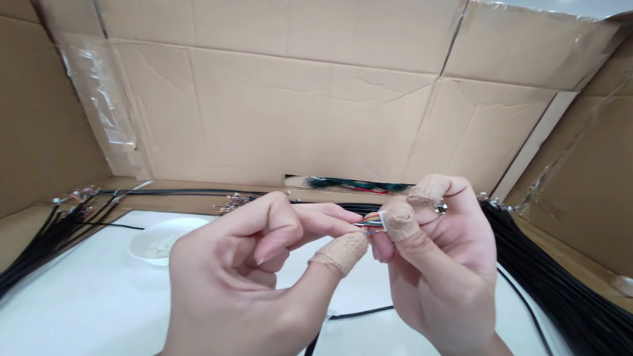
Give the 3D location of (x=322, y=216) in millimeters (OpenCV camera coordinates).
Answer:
(4, 27, 118)

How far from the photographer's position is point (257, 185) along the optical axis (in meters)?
0.69

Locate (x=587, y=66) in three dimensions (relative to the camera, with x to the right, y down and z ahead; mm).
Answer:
(644, -353, 453)

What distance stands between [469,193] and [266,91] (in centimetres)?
54.2

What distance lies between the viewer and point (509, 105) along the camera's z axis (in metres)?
0.52

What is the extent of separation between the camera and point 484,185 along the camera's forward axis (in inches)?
26.22

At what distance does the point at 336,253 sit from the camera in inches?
4.07

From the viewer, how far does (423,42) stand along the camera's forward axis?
1.451 ft

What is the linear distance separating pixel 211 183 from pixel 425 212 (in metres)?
0.68

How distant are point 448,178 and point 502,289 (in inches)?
17.33

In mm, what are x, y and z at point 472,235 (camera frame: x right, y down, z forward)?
(84, 41, 113)

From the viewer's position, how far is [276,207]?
100 mm

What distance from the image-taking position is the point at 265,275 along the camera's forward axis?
12.2 cm

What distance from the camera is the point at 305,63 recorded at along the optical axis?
0.49 metres

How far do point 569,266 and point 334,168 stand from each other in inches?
23.76

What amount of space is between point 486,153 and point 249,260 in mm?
728

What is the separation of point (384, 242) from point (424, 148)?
0.57 metres

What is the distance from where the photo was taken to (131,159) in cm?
64.1
